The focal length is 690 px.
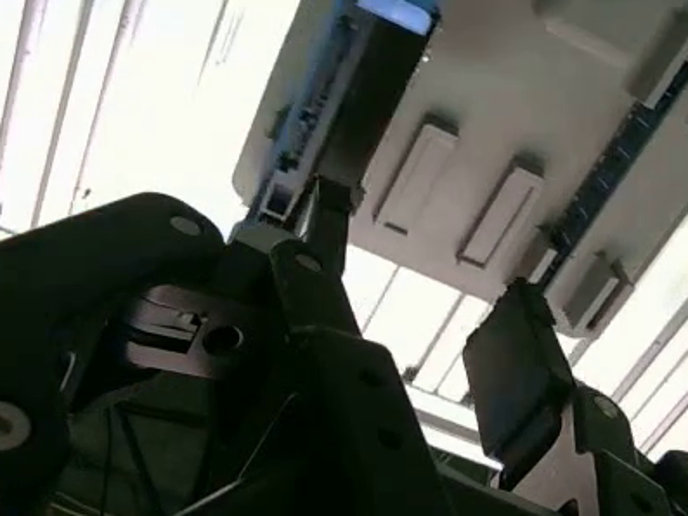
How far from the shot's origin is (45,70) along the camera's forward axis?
12.99 inches

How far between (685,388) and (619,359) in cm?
4.8

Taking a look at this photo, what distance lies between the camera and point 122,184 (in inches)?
13.92

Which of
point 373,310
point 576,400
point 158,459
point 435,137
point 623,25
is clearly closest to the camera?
point 576,400

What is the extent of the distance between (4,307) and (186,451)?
4.702 ft

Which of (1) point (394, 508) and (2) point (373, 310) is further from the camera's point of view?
(2) point (373, 310)

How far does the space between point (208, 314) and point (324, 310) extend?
0.017 m

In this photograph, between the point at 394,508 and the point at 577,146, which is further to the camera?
the point at 577,146

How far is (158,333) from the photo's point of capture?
102 millimetres

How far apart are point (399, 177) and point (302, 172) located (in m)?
0.151

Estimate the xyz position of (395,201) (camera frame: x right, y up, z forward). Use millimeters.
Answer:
(25, 26, 331)

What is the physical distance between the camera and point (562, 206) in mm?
338

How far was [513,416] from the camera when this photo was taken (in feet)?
0.409

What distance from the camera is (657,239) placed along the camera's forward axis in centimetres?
34.5

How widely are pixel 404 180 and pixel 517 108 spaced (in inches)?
2.40

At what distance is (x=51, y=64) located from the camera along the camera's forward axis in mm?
329

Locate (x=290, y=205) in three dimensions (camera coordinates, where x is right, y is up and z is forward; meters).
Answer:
(-0.014, 0.013, 0.180)

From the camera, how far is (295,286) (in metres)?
0.105

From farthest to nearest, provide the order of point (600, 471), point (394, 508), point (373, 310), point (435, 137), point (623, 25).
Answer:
point (373, 310) > point (435, 137) > point (623, 25) > point (600, 471) > point (394, 508)

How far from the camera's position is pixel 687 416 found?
40.2cm

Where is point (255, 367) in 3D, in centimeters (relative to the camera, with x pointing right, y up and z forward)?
(-1.4, -1.7, 10.7)

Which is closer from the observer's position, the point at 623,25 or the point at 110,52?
the point at 623,25

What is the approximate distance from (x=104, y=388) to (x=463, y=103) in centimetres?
25.4
